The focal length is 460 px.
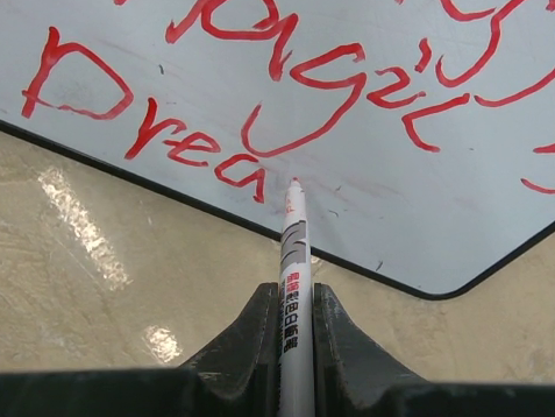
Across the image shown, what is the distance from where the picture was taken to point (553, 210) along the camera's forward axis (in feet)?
0.708

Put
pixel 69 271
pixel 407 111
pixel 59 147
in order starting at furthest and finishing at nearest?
pixel 69 271
pixel 59 147
pixel 407 111

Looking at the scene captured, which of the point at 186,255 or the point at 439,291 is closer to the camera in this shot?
the point at 186,255

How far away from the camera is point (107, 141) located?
7.93 inches

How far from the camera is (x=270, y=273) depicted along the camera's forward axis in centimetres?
25.6

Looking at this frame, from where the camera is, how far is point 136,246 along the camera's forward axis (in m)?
0.243

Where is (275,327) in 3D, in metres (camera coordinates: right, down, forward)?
(-0.001, 0.028, 0.105)

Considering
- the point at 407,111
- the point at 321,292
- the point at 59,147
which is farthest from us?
the point at 59,147

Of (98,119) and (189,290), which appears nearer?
(98,119)

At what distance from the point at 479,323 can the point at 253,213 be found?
0.165 metres

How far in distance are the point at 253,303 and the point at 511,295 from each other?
22.6 cm

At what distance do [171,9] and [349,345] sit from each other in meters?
0.127

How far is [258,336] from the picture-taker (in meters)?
0.097

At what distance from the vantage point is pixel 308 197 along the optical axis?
0.219 metres

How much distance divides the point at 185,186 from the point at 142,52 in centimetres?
6.7

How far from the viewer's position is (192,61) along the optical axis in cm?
17.3

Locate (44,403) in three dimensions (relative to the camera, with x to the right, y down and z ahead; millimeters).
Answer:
(-17, 14, 33)

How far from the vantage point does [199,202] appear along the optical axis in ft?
0.745

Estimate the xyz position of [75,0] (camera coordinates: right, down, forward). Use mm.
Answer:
(-67, -69, 160)

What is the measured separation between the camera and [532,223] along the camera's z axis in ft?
0.731

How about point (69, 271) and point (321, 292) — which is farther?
point (69, 271)

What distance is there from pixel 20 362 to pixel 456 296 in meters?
0.246

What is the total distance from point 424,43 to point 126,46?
0.106 meters
